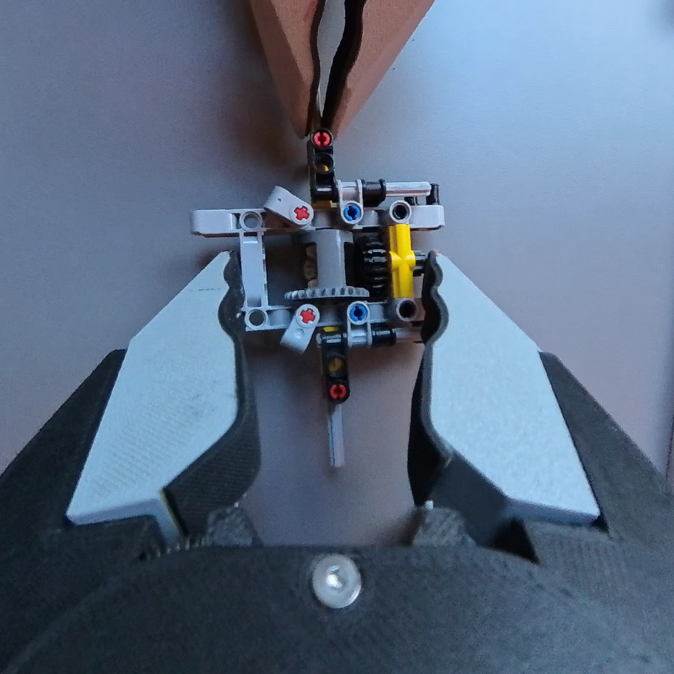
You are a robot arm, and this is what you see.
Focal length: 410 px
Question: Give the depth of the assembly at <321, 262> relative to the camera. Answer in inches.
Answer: 5.2 in.

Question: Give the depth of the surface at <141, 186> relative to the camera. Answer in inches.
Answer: 5.8 in.

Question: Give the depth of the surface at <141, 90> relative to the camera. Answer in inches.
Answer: 5.7 in.

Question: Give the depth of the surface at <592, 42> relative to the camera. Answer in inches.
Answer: 6.0 in.

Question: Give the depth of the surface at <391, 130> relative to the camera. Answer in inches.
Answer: 5.9 in.

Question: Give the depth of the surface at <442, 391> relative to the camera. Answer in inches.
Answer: 3.3 in.

